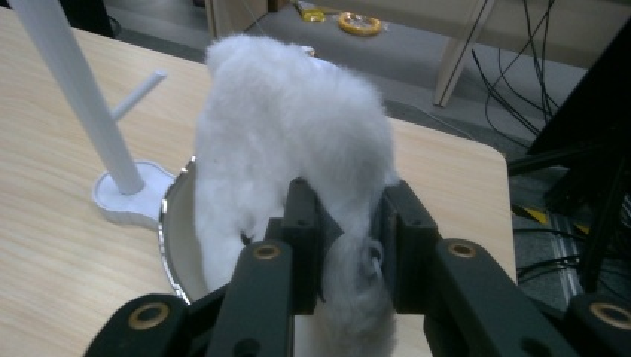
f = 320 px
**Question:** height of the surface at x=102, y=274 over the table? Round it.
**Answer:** 0 centimeters

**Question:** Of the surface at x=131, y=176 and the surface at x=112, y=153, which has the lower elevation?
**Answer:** the surface at x=131, y=176

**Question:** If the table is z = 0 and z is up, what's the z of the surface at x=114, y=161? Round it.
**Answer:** 5 centimeters

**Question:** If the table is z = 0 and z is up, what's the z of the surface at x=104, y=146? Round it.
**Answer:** 7 centimeters

